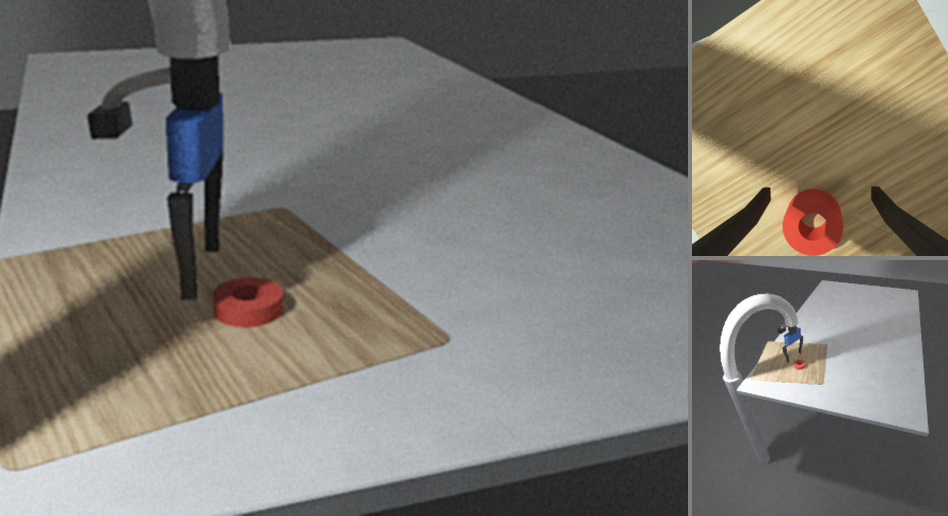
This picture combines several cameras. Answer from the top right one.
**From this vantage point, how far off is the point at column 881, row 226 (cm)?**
17.4 cm

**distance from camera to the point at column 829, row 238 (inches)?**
6.2 in

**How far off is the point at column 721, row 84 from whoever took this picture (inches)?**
6.6 in

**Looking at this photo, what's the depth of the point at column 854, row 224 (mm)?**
175 mm

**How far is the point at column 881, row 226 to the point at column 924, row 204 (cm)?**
5.9 cm

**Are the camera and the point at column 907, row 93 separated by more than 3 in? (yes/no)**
yes

